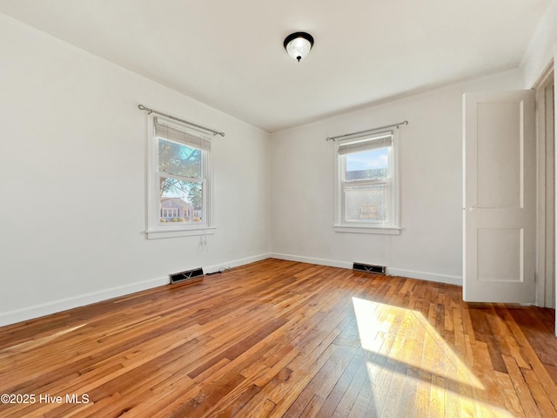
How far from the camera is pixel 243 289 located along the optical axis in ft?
9.77

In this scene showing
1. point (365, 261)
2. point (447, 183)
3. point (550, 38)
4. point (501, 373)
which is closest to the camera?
point (501, 373)

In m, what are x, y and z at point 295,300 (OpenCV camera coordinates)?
(0.19, 1.00, 2.63)

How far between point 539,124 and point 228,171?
3859mm

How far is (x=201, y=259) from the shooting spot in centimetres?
367

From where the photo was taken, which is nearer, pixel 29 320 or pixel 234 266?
pixel 29 320

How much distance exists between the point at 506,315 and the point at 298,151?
3642 millimetres

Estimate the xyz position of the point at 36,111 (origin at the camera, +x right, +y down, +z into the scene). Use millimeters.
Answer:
(-2245, -902, 2230)

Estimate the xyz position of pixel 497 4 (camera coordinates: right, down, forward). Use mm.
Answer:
(1773, -1653, 1943)

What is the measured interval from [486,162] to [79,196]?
13.8ft

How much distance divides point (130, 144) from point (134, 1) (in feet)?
4.77

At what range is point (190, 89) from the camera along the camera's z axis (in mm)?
3270

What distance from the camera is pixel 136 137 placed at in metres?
2.93

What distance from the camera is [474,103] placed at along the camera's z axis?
2473 millimetres

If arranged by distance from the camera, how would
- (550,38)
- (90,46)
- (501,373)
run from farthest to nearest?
1. (90,46)
2. (550,38)
3. (501,373)

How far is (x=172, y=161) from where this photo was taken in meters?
3.35

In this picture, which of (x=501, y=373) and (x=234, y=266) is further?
(x=234, y=266)

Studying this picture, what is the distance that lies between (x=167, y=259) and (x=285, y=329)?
6.62 feet

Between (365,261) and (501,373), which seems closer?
(501,373)

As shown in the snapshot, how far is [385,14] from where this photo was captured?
6.64 feet

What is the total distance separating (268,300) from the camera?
2.63 meters

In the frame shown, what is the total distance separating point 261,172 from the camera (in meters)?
4.84

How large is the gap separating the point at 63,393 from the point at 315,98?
12.6 ft
